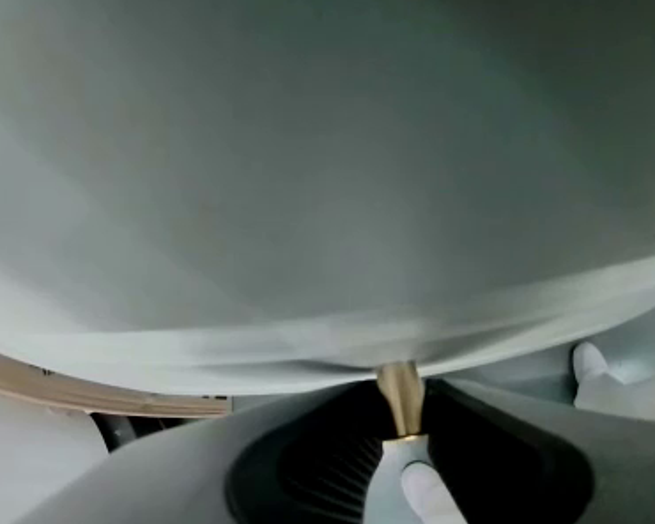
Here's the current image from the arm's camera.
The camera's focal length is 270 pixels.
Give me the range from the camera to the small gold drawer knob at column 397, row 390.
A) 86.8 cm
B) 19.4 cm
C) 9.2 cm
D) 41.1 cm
C)

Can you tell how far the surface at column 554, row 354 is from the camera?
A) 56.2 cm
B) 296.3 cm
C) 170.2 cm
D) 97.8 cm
A)

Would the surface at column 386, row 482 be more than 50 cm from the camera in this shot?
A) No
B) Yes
B)

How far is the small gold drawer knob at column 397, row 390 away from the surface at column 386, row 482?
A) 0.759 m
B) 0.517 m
A)

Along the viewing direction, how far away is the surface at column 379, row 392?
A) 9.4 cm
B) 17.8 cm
A)

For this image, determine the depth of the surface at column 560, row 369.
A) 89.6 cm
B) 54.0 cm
B)

